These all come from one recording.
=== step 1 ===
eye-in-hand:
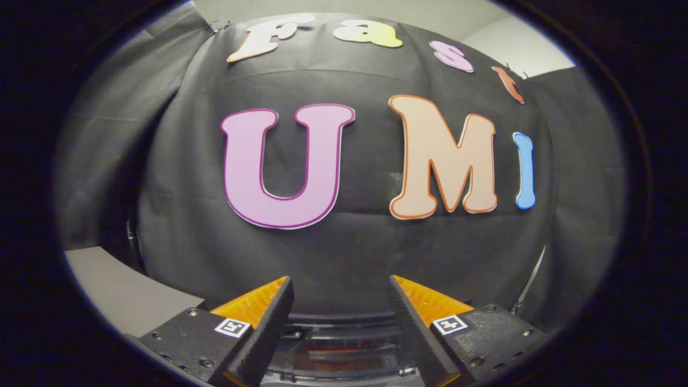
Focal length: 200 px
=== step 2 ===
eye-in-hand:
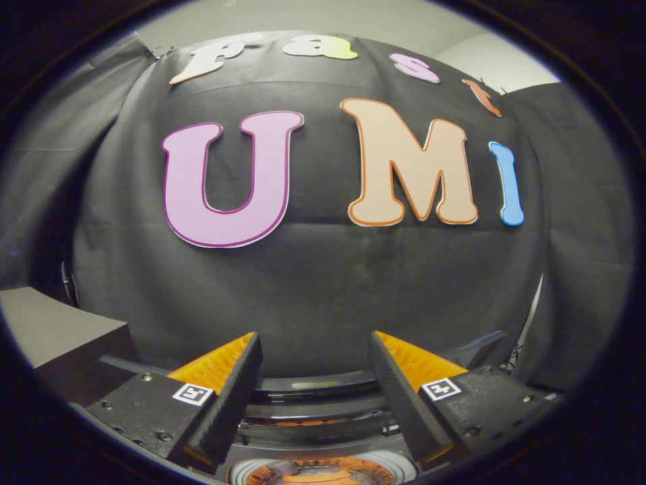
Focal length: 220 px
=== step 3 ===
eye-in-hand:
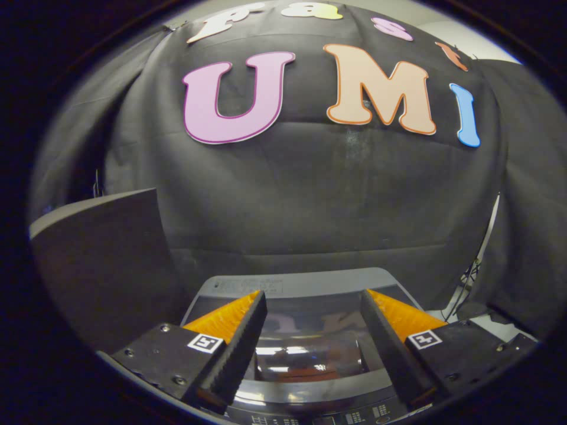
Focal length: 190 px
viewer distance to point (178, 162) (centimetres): 43.2
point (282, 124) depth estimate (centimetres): 39.3
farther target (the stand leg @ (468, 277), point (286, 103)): stand leg @ (468, 277)
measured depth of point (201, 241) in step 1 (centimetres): 36.4
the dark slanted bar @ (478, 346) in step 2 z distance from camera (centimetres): 43.6
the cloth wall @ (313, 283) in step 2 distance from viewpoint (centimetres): 37.7
